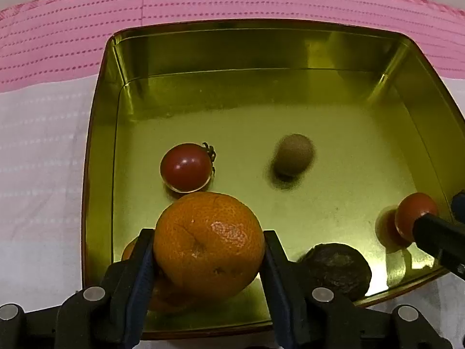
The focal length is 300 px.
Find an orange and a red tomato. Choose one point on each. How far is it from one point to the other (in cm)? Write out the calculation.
Orange: at (209, 252), depth ~ 9.4 cm
Red tomato: at (186, 167), depth ~ 15.6 cm
Difference in the image plane ~ 2.8 cm
Depth difference = 15.6 - 9.4 = 6.2 cm
Distance = sqrt(difference in the image plane**2 + depth difference**2) = sqrt(2.8**2 + 6.2**2) = 6.8 cm
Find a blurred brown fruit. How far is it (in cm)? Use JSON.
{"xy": [294, 155], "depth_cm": 16.6}
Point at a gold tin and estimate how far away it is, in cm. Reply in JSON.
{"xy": [99, 132], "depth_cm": 14.9}
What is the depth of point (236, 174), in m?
0.181
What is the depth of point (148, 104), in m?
0.208
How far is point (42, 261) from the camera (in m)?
0.151
